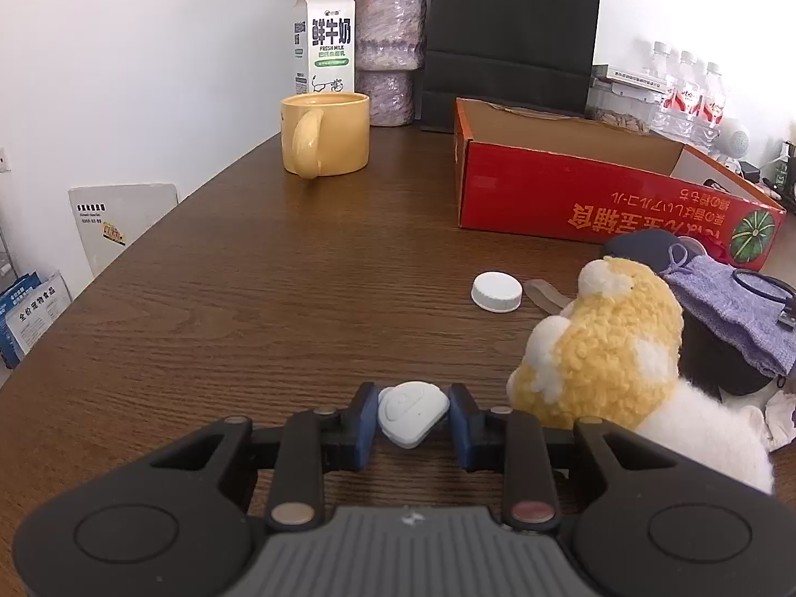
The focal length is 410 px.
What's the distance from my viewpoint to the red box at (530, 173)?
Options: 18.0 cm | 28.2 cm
28.2 cm
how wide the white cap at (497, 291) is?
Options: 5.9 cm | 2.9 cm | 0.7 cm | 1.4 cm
2.9 cm
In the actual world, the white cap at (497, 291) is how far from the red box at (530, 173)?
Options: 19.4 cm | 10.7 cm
10.7 cm
